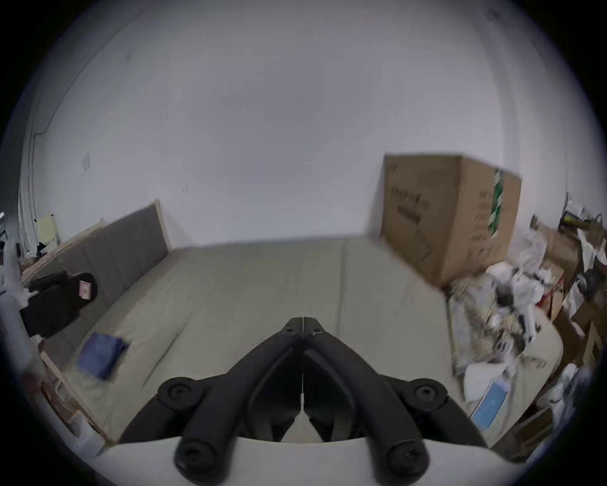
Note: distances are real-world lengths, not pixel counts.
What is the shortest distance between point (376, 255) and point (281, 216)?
58.5cm

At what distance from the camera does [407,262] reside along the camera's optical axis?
2.487 feet

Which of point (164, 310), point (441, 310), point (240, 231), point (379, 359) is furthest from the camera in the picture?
point (240, 231)

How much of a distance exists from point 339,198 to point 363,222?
221 millimetres

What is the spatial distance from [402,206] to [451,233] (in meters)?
0.367

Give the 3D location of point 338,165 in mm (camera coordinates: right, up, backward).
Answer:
(197, 444, -946)

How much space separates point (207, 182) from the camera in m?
0.963

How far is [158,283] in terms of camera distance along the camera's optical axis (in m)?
0.704

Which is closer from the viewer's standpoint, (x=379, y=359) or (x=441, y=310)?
(x=379, y=359)

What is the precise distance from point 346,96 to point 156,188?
1363mm

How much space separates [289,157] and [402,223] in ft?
2.316

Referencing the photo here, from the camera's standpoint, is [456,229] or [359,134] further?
[359,134]

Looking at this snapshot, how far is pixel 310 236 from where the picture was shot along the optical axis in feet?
3.672

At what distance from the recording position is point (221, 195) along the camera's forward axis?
39.42 inches

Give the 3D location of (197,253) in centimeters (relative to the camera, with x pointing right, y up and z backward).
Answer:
(-67.0, -6.5, -100.1)

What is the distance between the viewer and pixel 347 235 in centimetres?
110.2

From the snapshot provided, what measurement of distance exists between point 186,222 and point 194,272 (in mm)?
469

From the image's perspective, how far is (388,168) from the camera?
0.919 m

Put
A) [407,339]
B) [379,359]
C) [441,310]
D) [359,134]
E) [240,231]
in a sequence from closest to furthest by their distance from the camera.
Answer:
[379,359] < [407,339] < [441,310] < [359,134] < [240,231]

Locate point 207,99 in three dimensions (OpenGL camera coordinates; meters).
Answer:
(-0.572, 0.858, -0.741)

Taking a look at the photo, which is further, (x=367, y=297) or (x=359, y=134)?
(x=359, y=134)

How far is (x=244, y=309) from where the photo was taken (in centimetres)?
56.3

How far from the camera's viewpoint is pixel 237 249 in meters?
1.016
